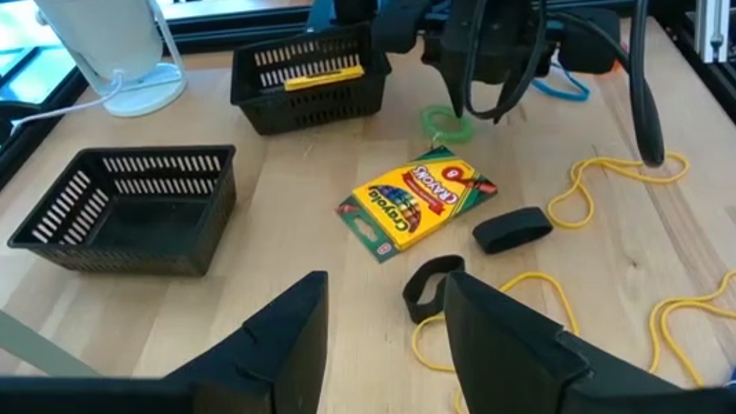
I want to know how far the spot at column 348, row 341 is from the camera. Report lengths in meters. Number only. 0.302
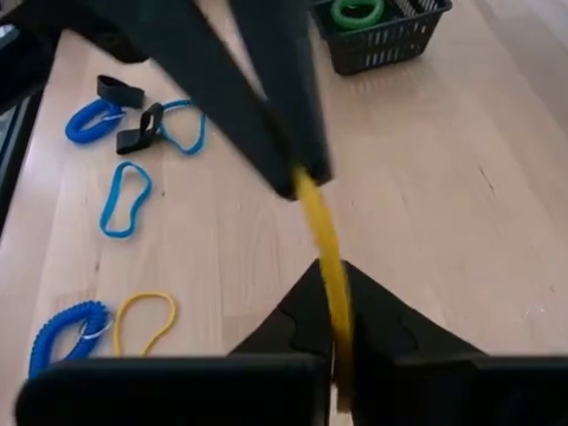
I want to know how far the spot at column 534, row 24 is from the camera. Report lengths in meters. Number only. 0.362
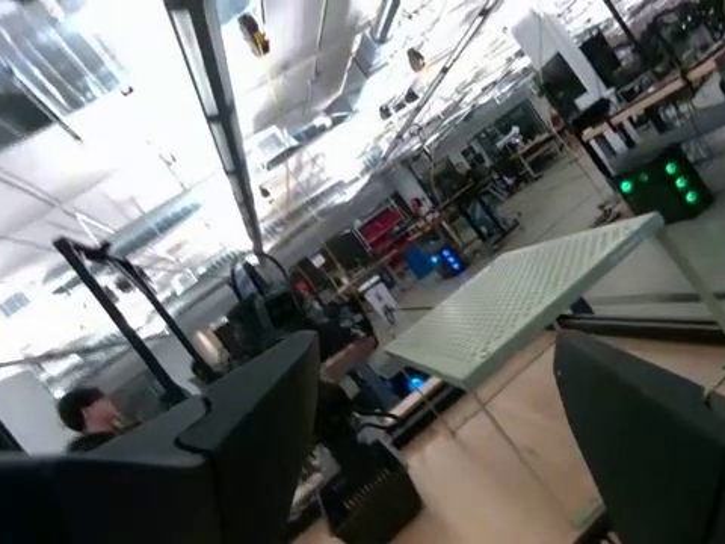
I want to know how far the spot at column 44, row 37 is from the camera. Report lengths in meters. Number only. 2.121
